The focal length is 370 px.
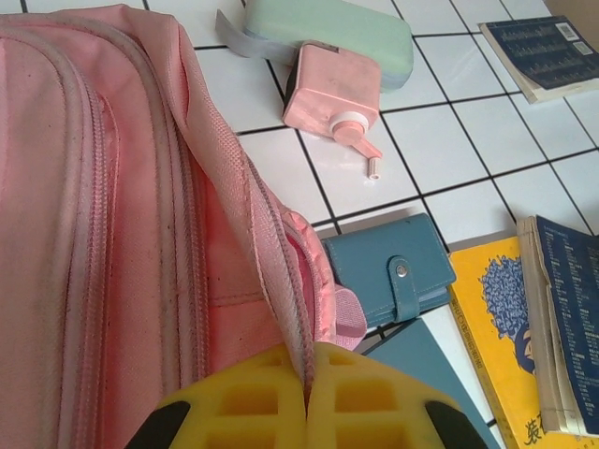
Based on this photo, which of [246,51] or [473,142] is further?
[473,142]

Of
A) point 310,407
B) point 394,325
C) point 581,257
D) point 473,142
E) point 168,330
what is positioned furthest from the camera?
point 473,142

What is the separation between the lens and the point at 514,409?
0.968ft

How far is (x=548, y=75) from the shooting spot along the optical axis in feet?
1.580

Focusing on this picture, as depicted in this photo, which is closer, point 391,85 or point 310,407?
point 310,407

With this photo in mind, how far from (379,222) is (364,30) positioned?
0.189 meters

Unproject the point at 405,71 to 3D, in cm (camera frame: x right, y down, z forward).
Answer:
(10.7, -15.4, 36.7)

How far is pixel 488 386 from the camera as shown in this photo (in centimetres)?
30.1

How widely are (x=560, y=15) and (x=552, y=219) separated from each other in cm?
43.7

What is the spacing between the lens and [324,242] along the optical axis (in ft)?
0.978

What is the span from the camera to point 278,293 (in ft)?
0.254

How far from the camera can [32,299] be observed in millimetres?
108

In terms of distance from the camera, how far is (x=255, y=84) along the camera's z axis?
35.7 cm

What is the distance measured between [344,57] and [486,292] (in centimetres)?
24.3

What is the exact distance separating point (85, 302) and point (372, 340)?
0.755 feet

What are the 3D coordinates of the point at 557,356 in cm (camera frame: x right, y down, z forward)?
(21.4, 10.8, 30.2)

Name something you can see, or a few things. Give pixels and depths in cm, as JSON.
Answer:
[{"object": "student bag", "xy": [112, 234], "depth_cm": 12.2}]

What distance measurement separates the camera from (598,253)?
36.7 centimetres
